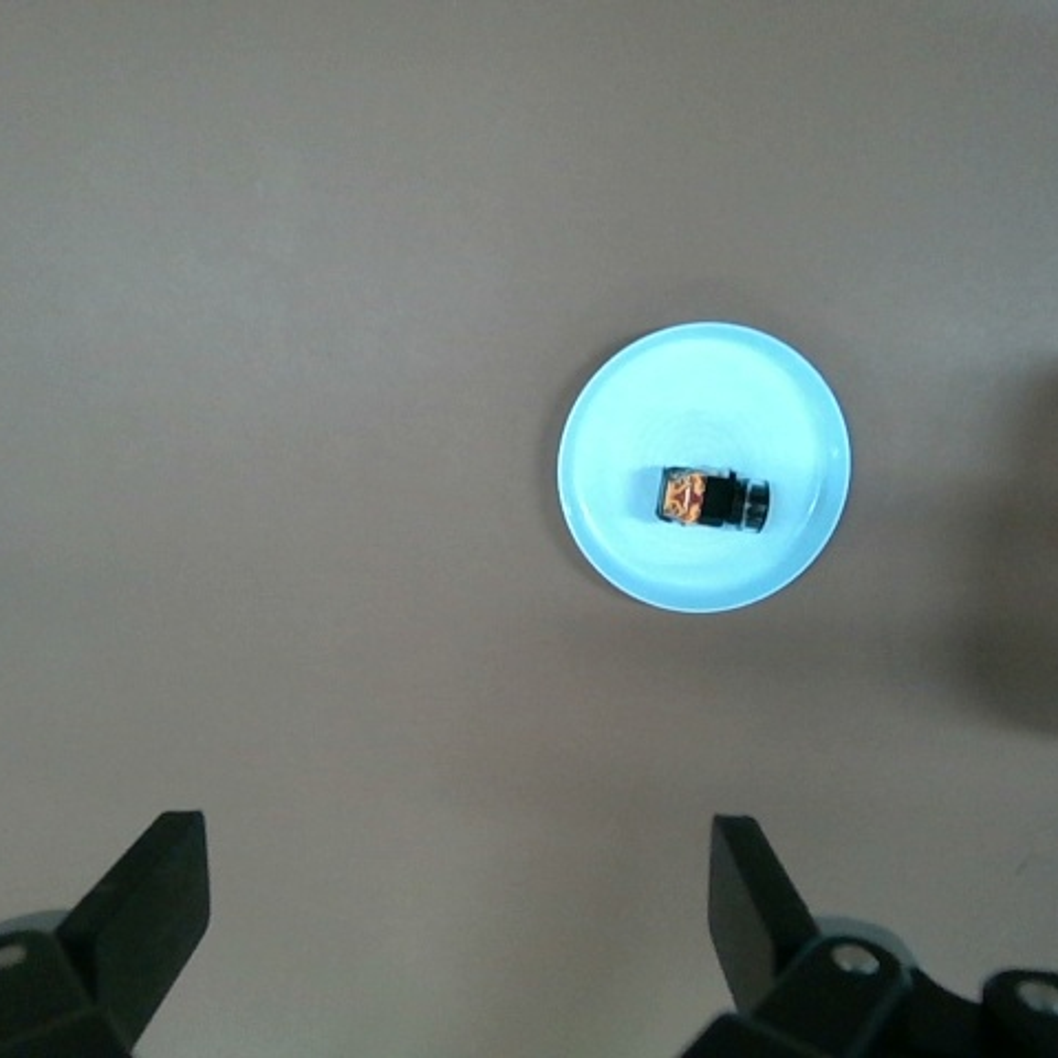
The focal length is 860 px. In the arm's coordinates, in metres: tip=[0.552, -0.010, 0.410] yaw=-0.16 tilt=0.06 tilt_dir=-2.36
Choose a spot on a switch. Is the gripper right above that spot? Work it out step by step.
Switch: at (715, 499)
Where the gripper would land: (518, 547)
Gap right in the picture ~ 0.124 m
Gap up in the picture ~ 0.034 m
Picture right, in the arm's axes = (cos(yaw), sin(yaw)) = (cos(-0.16), sin(-0.16)) = (0.987, -0.159)
Picture up, in the arm's axes = (-sin(yaw), cos(yaw)) = (0.159, 0.987)
Move = gap right * picture right + gap up * picture up = 0.124 * (0.987, -0.159) + 0.034 * (0.159, 0.987) = (0.128, 0.014) m
New position = tip + move = (0.552, -0.010) + (0.128, 0.014) = (0.680, 0.004) m
Length of the move = sqrt(0.128**2 + 0.014**2) = 0.129 m
Lined up (within 0.02 m)? 0.129 >= 0.02, so no
